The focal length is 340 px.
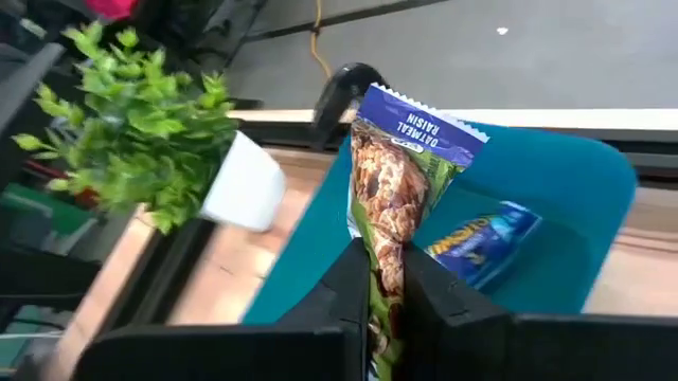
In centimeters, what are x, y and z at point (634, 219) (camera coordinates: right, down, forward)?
(13.3, 1.3, 15.5)

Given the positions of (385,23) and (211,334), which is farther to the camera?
(385,23)

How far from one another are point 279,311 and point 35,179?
2795 mm

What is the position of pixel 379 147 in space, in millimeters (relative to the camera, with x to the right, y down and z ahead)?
(12, -14, 108)

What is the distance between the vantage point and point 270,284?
0.571 ft

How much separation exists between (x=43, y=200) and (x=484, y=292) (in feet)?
9.27

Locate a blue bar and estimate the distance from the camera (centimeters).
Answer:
(478,238), 16.7 centimeters

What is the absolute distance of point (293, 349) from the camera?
1.39 inches

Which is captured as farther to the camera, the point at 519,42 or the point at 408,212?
the point at 519,42

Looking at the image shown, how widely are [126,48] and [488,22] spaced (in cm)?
144.1

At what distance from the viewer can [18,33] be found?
2.21 m

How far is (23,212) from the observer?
2.12m

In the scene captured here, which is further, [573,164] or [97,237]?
[97,237]

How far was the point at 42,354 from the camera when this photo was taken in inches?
15.09

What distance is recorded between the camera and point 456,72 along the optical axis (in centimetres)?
130.2

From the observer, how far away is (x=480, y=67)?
1.25 meters

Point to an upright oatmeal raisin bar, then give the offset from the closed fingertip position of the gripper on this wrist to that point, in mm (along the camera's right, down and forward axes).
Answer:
(397, 182), offset (6, -21, -7)

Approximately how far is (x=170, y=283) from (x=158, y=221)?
0.14 meters

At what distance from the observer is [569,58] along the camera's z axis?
1.08 metres
